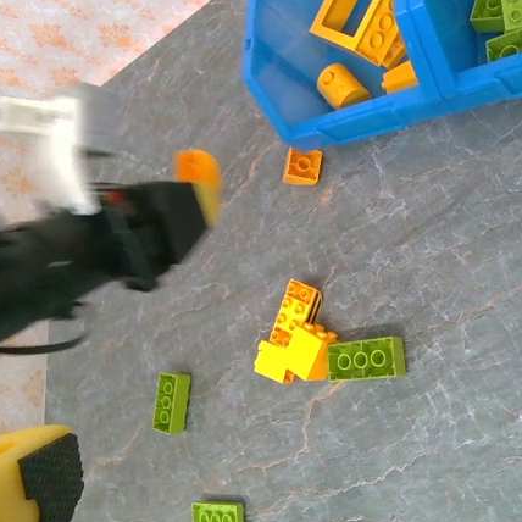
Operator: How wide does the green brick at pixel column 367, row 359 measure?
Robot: 0.032 m
